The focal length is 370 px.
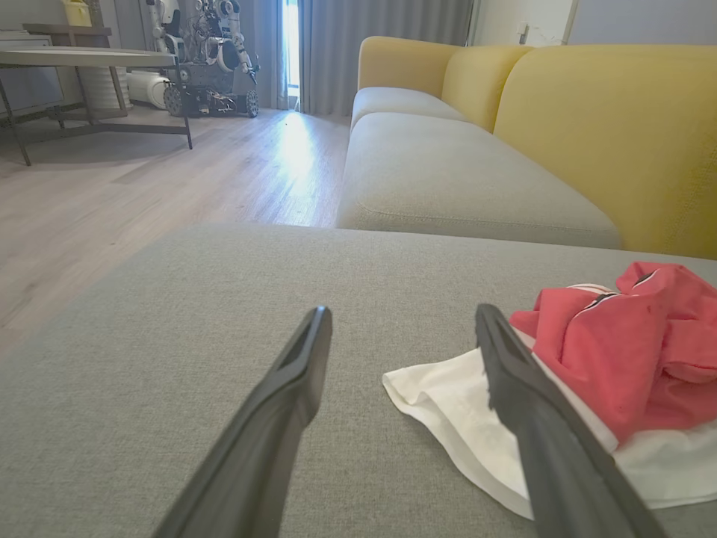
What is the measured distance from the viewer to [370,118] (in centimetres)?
139.5

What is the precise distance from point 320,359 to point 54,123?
3.077 metres

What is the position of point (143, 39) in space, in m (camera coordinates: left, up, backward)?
(1.794, 1.922, -3.255)

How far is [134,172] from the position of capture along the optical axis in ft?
5.841

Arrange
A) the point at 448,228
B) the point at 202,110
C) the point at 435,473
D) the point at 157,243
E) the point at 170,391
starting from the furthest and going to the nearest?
the point at 202,110 → the point at 448,228 → the point at 157,243 → the point at 170,391 → the point at 435,473

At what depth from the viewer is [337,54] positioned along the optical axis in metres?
3.431

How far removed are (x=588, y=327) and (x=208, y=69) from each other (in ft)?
11.597

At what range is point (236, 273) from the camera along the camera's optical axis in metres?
0.381

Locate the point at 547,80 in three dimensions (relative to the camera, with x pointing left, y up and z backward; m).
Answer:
(-0.605, 0.610, -1.125)

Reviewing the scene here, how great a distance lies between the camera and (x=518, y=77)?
53.46 inches

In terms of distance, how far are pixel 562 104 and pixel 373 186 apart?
2.340 feet

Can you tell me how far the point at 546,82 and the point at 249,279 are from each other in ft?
3.981

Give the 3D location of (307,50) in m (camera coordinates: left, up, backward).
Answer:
(0.454, 1.974, -3.416)

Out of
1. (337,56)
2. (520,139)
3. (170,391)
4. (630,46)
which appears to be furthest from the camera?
(337,56)

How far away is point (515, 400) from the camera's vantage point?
0.073 meters

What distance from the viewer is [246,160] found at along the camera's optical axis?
6.772ft

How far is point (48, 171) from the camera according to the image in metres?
1.710

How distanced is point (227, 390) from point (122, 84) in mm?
3422

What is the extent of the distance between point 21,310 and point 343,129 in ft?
8.435

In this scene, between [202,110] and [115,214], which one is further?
[202,110]

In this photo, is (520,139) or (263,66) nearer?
(520,139)

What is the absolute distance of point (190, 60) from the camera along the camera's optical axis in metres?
3.140

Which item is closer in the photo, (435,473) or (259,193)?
(435,473)
